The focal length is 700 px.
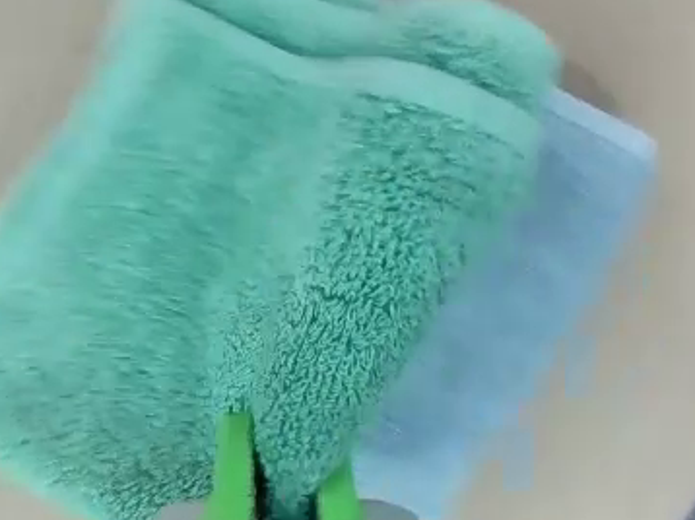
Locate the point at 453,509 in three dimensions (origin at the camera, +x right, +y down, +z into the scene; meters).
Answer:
(0.046, 0.105, 0.282)

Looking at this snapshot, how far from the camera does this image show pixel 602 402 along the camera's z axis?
26.4cm

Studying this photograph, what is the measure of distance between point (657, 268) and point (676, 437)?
2.96 inches

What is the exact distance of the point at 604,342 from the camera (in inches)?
10.15

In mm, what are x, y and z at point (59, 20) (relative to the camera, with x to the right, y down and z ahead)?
(-109, -92, 242)

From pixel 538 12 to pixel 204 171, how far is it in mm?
127

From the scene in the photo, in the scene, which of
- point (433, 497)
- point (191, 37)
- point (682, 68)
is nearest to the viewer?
point (191, 37)

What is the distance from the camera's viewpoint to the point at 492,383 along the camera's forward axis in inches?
9.41

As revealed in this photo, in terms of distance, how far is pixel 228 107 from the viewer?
0.668 feet

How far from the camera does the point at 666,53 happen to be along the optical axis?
0.228 metres

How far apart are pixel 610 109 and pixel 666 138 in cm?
2.4

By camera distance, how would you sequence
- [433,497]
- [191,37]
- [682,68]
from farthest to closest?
[433,497], [682,68], [191,37]

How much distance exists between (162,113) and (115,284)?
0.175 feet

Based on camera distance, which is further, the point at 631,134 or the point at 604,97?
the point at 604,97

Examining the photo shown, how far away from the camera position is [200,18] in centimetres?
20.1

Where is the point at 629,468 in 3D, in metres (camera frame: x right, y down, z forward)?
(0.120, 0.087, 0.272)

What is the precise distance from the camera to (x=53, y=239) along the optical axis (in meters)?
0.206

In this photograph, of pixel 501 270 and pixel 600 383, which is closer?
pixel 501 270

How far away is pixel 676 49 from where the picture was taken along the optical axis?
8.93 inches

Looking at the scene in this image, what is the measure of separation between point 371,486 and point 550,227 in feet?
0.381

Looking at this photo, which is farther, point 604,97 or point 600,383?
point 600,383

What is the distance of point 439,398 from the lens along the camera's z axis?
0.244 meters

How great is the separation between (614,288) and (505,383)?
0.187 feet
